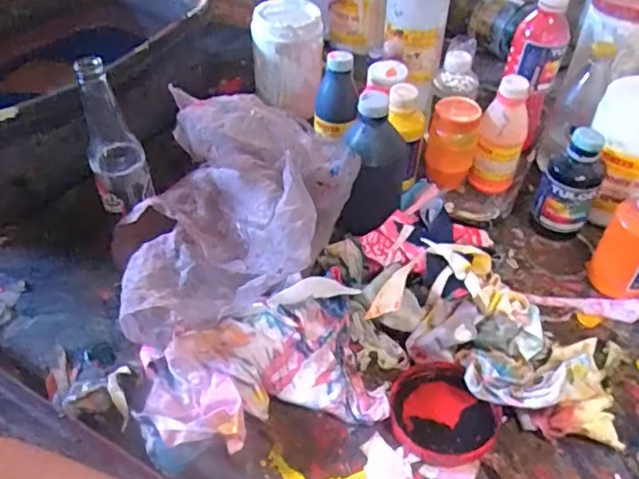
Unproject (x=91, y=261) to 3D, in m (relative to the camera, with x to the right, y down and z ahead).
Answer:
(-0.260, 0.025, 0.660)

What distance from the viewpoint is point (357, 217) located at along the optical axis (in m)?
0.663

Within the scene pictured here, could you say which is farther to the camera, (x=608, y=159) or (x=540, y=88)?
(x=540, y=88)

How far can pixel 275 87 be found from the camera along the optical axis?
80.7 cm

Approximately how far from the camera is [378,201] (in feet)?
2.215

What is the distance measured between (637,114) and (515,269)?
0.216 metres

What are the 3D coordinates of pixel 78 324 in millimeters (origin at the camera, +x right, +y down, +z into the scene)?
(-249, 88, 601)

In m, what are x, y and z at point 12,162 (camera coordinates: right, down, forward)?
(-0.352, -0.089, 0.665)

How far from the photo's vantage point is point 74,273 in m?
0.648

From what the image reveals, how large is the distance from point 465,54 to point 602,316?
1.196ft

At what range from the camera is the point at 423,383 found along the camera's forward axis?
1.781 feet

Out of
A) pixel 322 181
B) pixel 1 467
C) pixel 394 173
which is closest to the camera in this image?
pixel 1 467

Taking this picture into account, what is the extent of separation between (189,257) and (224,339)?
0.089m

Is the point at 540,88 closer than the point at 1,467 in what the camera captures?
No

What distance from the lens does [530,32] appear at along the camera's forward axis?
2.318 feet

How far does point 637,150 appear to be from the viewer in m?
0.626

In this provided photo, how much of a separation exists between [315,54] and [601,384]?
0.538 metres

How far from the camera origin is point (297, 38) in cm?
75.9

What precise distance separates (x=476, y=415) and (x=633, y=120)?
1.230 ft

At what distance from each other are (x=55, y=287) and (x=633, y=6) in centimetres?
81.8

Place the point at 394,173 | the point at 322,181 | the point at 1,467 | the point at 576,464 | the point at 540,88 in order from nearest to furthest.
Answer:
the point at 1,467
the point at 576,464
the point at 322,181
the point at 394,173
the point at 540,88

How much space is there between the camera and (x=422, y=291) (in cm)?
56.2

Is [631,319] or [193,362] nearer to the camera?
[193,362]
